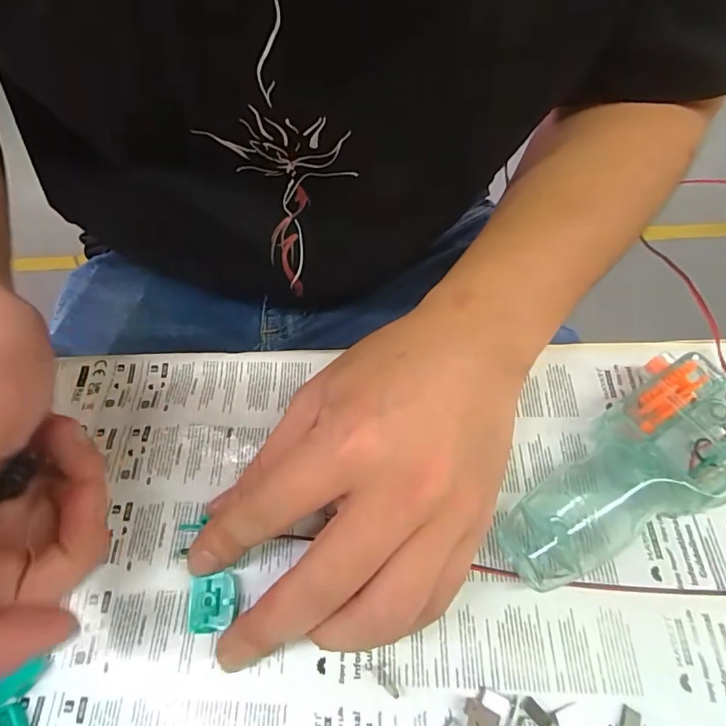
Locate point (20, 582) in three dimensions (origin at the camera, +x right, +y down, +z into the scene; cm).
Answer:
(-11.3, 7.2, 15.6)

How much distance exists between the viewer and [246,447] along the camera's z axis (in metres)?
0.223

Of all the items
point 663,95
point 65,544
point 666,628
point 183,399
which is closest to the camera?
point 65,544

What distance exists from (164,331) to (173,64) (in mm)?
174

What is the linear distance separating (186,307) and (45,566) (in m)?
0.220

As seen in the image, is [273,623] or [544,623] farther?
[544,623]

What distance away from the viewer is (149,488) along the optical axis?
213 millimetres

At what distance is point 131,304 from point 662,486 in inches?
13.52

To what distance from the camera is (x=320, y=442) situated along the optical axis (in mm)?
161

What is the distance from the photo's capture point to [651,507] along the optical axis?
0.194m

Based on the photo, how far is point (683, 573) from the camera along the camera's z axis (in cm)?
19.7

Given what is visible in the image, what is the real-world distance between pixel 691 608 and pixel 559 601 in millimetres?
48

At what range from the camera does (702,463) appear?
19.2 cm

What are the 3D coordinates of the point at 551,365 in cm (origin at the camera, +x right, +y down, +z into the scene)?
(9.2, 0.1, 24.0)

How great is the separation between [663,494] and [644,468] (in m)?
0.012

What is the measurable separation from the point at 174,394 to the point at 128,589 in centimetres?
8.7

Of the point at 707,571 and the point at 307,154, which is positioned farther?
the point at 307,154

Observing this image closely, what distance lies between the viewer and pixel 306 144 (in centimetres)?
23.5

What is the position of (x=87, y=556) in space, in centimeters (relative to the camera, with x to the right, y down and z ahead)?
(-9.6, 6.7, 16.4)

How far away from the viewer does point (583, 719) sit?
17.6 centimetres

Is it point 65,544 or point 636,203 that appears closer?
point 65,544

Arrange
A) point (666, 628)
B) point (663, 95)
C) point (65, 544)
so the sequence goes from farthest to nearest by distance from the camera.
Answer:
1. point (663, 95)
2. point (666, 628)
3. point (65, 544)

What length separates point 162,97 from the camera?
258 millimetres
